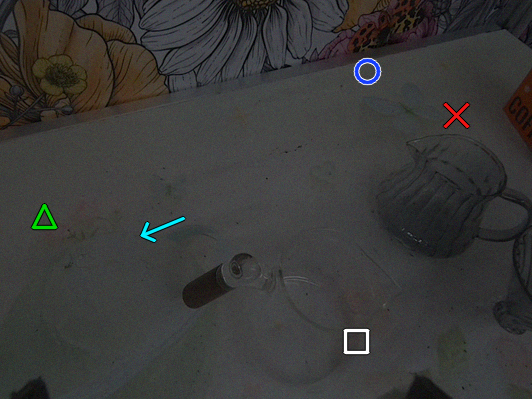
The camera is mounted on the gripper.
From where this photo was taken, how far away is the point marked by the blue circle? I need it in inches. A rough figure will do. 24 in
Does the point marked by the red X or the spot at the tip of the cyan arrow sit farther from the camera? the point marked by the red X
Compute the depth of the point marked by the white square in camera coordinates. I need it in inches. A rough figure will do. 14 in
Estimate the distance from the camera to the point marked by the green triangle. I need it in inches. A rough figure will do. 15 in
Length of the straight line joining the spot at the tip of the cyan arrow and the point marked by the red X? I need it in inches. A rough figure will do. 19 in
